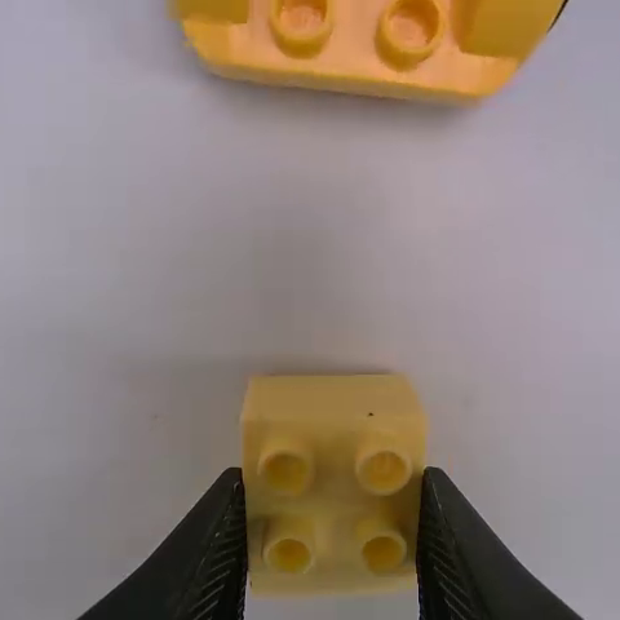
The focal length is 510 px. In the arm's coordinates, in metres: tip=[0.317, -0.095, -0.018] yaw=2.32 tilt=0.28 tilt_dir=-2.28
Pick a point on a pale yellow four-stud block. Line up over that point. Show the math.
Pale yellow four-stud block: pixel (332, 426)
Spot straight below the gripper: (327, 497)
Error right in the picture ≈ 0.001 m
Error up in the picture ≈ 0.018 m
Picture right, in the arm's axes = (cos(yaw), sin(yaw)) = (cos(2.32), sin(2.32)) = (-0.681, 0.732)
Picture up, in the arm's axes = (-sin(yaw), cos(yaw)) = (-0.732, -0.681)
Move = error right · picture right + error up · picture up = 0.001 · (-0.681, 0.732) + 0.018 · (-0.732, -0.681) = (-0.014, -0.012) m
New position = tip + move = (0.317, -0.095) + (-0.014, -0.012) = (0.303, -0.107) m
Distance to move = √((-0.014)² + (-0.012)²) = 0.018 m
Already lined up (within 0.02 m)? 0.018 < 0.02, so yes
